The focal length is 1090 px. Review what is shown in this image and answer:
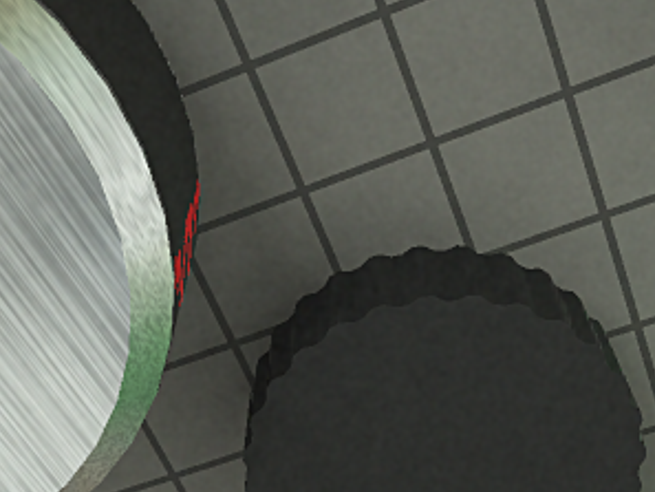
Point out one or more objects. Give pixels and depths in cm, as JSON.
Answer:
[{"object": "cap", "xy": [437, 431], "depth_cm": 14.5}]

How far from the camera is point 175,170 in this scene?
0.123 metres

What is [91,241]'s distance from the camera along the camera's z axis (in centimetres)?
11.1

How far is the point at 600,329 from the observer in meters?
0.152

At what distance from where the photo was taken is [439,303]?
5.37 inches

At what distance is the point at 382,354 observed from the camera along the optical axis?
0.140m

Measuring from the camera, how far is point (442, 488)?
0.149 metres
